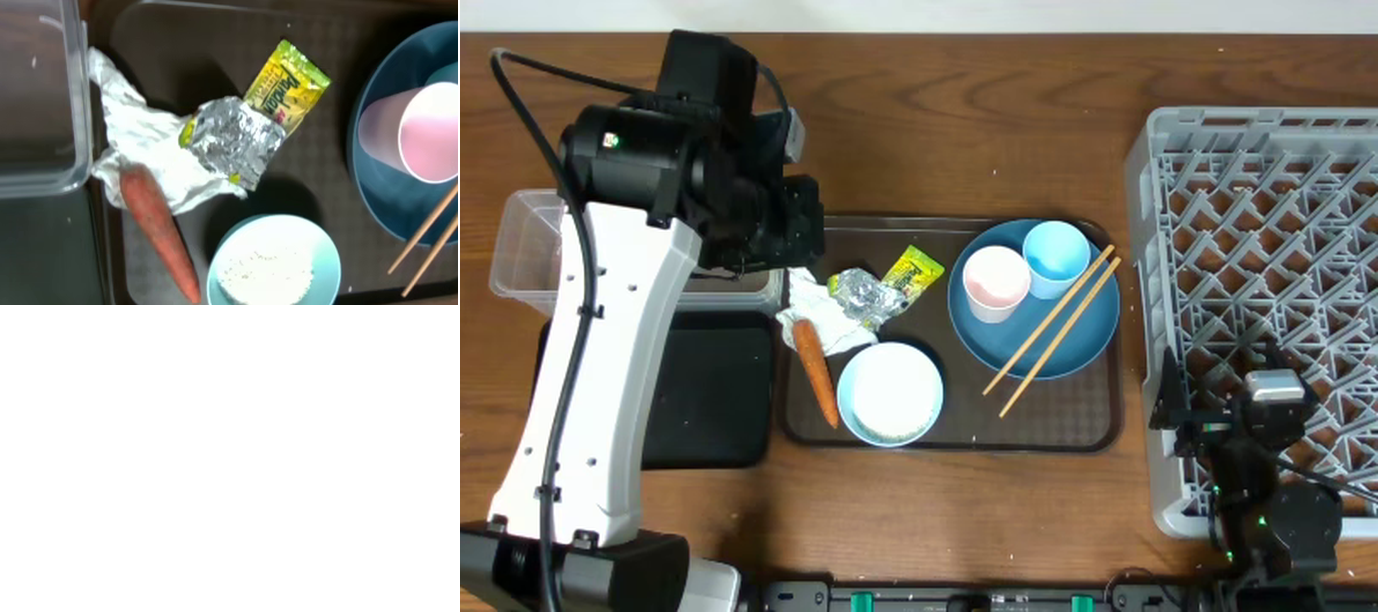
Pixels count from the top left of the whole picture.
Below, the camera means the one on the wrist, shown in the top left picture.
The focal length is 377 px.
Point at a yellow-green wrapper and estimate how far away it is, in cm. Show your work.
Location: (288, 81)
Opposite edges: (268, 114), (308, 59)
Apparent span = √((308 − 268)² + (114 − 59)²) = 68 px
True span ≈ 6.1 cm
Depth = focal length × true span ÷ apparent span = 377 × 6.1 ÷ 68 = 33.8 cm
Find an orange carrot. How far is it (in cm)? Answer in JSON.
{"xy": [156, 231], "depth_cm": 30.4}
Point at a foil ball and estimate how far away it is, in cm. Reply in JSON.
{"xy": [232, 139], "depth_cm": 30.6}
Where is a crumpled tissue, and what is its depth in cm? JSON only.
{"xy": [145, 146], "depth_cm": 30.0}
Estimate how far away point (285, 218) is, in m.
0.324
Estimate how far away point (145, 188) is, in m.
0.296
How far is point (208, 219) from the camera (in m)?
0.343
